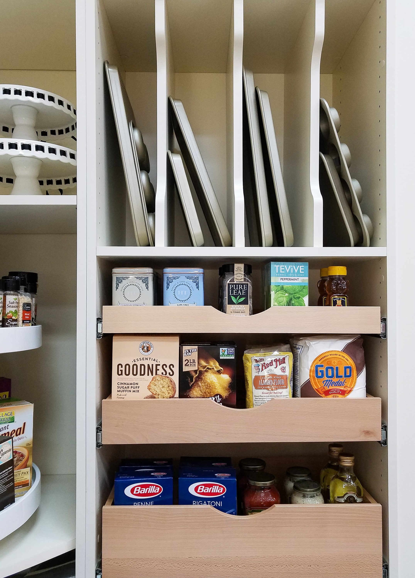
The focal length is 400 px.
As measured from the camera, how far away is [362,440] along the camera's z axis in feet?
2.93

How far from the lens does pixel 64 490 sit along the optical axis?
110cm

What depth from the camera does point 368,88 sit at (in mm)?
1009

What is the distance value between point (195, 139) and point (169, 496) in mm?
925

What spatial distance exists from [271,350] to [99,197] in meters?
0.54

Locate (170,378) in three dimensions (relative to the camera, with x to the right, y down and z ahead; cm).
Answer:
(-9, 21, 91)

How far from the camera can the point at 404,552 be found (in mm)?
882

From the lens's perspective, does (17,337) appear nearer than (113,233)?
Yes

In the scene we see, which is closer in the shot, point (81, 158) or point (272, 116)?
point (81, 158)

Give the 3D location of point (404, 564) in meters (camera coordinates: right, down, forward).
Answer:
(0.44, 0.61, 0.88)

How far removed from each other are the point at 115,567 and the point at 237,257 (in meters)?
0.74

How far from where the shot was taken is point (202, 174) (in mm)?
982

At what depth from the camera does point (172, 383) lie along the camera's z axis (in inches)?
35.9

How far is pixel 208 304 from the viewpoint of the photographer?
123 centimetres

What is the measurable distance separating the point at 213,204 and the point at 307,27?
491mm

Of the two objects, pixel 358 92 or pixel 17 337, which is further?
pixel 358 92

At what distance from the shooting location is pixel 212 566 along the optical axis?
34.5 inches

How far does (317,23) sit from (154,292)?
2.38 feet

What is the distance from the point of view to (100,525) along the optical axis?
919 mm

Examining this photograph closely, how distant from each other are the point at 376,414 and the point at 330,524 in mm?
263

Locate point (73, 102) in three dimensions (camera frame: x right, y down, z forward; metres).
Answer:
(-0.42, -0.59, 1.26)
